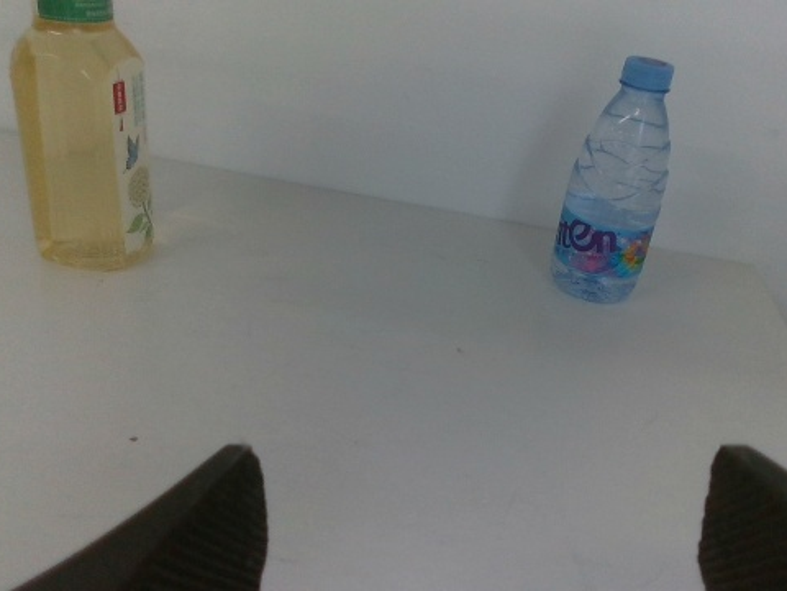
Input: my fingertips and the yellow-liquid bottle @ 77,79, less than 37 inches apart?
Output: yes
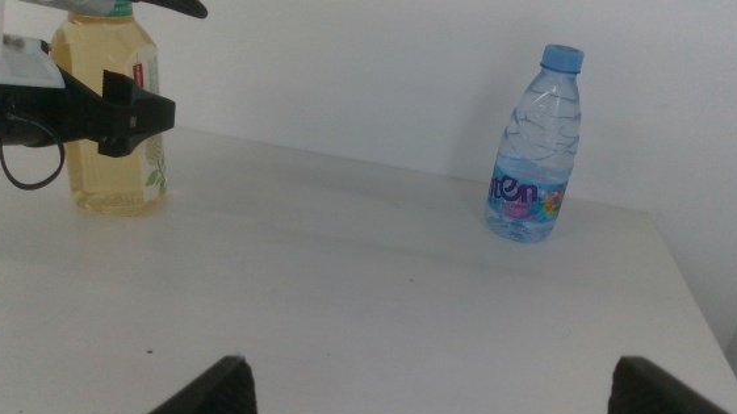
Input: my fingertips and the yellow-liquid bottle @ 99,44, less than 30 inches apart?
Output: yes
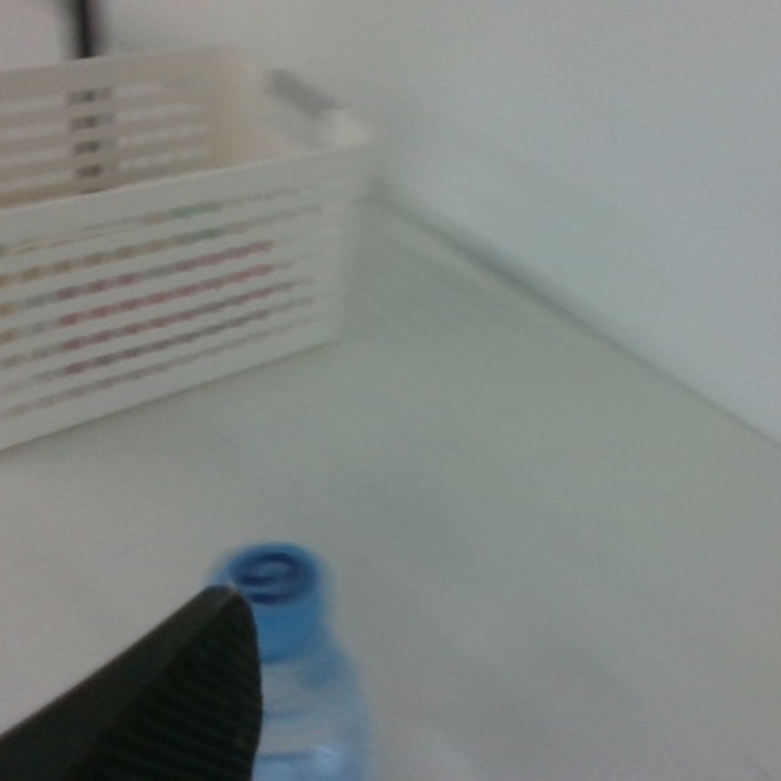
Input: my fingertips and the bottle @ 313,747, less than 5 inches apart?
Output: no
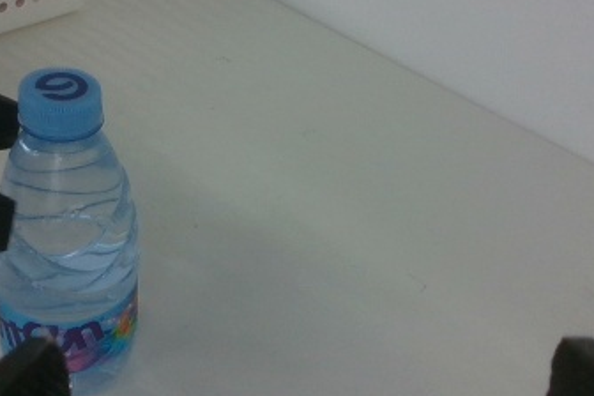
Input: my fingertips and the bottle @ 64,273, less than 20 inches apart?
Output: yes
